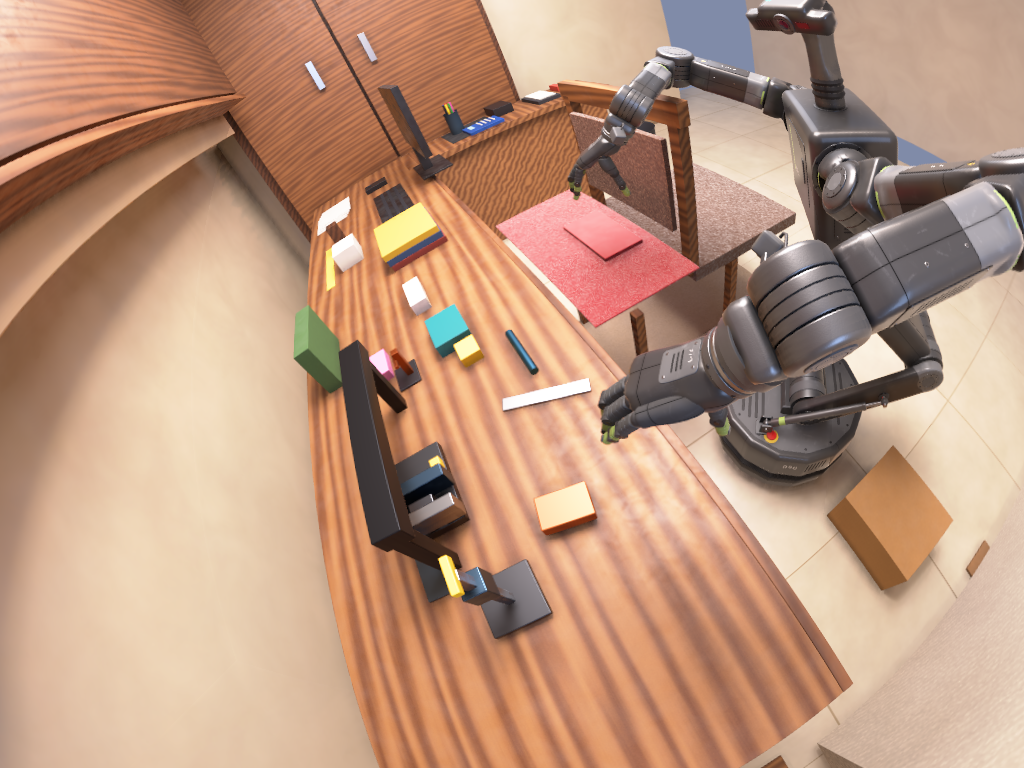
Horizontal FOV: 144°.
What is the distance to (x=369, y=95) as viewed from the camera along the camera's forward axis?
191.1 cm

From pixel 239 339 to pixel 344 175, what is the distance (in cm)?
132.5

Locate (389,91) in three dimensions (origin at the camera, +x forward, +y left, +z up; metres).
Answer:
(1.339, 0.508, 1.212)

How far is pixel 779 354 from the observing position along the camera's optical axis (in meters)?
0.216

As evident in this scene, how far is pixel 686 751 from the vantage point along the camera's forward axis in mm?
361

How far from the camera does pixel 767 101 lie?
643mm

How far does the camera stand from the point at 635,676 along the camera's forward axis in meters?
0.457

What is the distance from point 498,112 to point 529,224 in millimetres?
1504

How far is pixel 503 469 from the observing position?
0.737 meters

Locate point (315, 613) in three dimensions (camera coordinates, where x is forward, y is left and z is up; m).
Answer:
(1.068, 0.633, -0.740)

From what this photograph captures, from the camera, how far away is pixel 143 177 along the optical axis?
2.383 ft

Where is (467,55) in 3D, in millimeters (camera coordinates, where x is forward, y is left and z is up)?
(1944, 275, 2029)

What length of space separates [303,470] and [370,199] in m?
1.399

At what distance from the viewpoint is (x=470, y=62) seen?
198.4 centimetres

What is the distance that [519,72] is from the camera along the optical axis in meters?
2.462

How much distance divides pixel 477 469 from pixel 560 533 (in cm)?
20.7

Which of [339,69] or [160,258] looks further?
[339,69]

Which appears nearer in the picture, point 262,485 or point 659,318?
point 262,485

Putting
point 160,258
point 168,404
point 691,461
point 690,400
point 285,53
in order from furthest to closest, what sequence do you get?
point 285,53 > point 160,258 > point 168,404 > point 691,461 > point 690,400

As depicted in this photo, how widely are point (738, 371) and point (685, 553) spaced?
40.9 centimetres

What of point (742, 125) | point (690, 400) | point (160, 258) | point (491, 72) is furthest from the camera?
point (742, 125)

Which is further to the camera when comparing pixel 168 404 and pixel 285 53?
pixel 285 53

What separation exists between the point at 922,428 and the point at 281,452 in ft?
8.356
